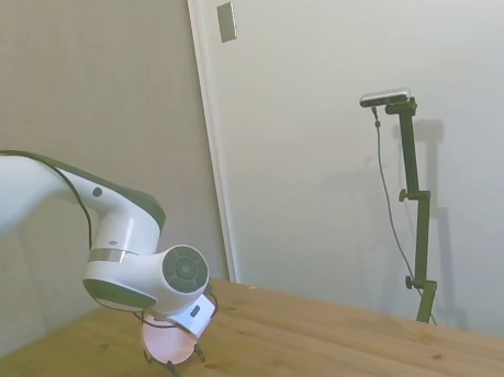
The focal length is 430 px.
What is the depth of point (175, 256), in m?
0.606
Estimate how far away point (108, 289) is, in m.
0.603
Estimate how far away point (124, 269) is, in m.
0.605
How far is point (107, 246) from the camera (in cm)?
62.1
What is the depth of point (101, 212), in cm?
65.3
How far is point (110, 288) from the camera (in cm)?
60.2
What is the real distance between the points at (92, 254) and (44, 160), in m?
0.153
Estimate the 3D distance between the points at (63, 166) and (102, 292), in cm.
18.1
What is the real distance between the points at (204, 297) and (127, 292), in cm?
17.7
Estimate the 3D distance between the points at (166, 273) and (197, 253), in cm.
5.6
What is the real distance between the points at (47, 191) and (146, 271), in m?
0.165
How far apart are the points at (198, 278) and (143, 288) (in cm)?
7.9
